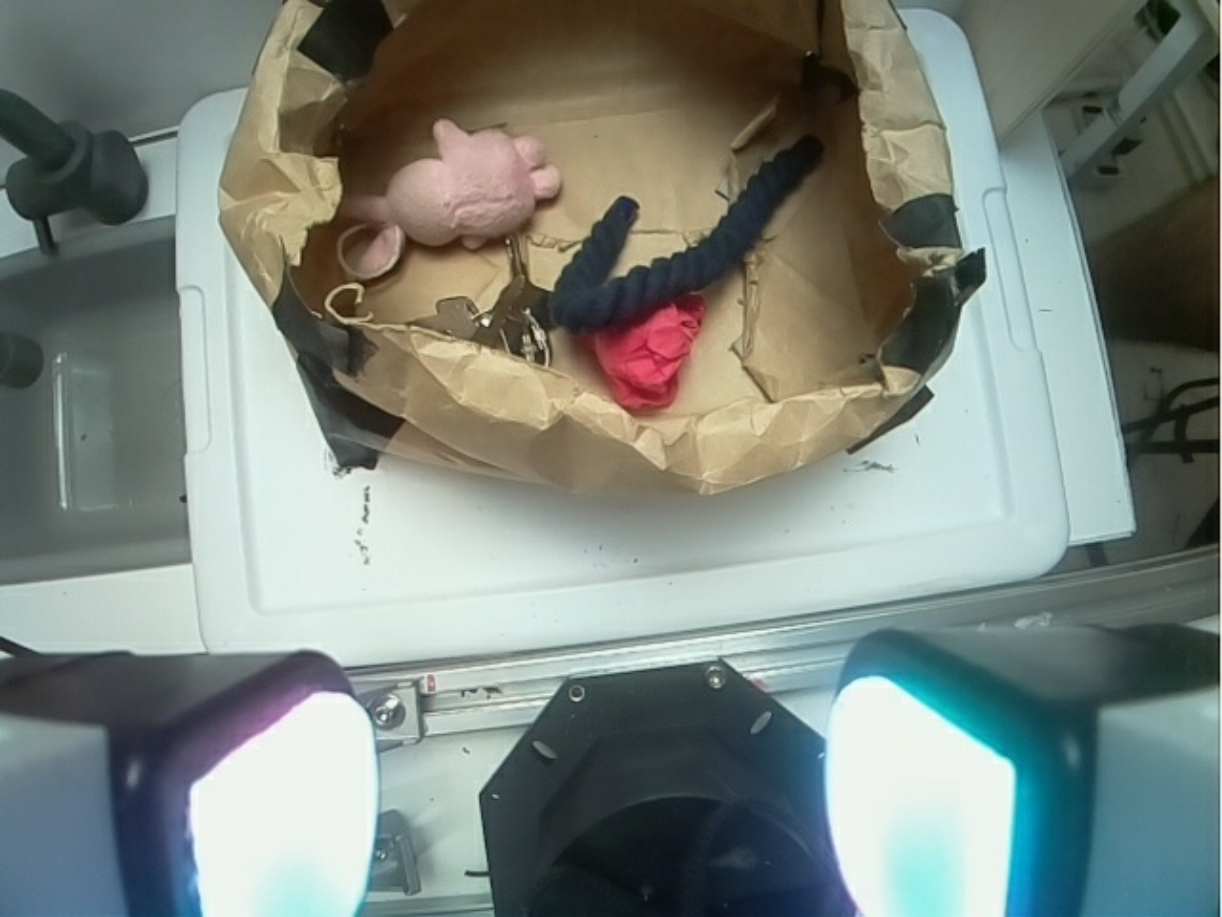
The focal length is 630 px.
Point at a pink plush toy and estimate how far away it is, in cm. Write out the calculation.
Pixel: (472, 195)
Edges: (368, 221), (542, 149)
Size in pixels = sqrt((542 - 368)^2 + (221 - 149)^2) = 188 px
True size: about 8.8 cm
Distance = focal length * true size / size in pixels = 630 * 8.8 / 188 = 29.5 cm
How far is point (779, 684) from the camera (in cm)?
27.8
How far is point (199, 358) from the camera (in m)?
0.301
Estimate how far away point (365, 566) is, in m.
0.289
